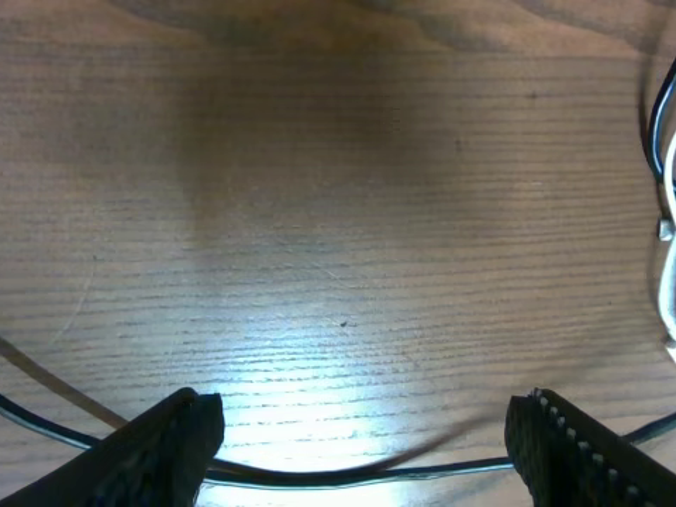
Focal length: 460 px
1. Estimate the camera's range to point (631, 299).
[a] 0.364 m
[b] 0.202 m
b
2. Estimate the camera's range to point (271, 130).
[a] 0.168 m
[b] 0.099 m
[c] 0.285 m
a
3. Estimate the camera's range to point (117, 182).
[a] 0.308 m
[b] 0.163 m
b
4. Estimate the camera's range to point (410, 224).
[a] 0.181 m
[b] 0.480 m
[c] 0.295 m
a
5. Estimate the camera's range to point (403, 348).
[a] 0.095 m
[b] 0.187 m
b
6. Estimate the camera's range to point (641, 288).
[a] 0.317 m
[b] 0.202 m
b
